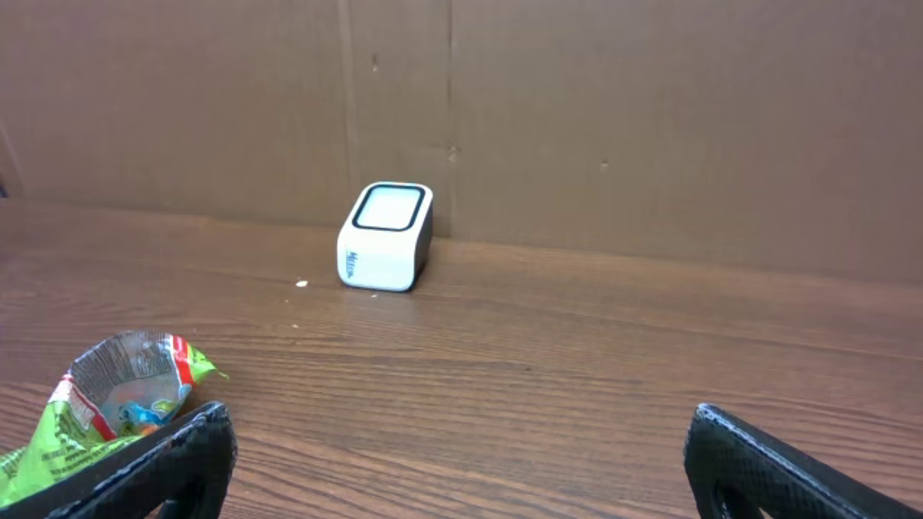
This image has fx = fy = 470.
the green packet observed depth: 30.7 centimeters
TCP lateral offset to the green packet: 21.8 centimeters left
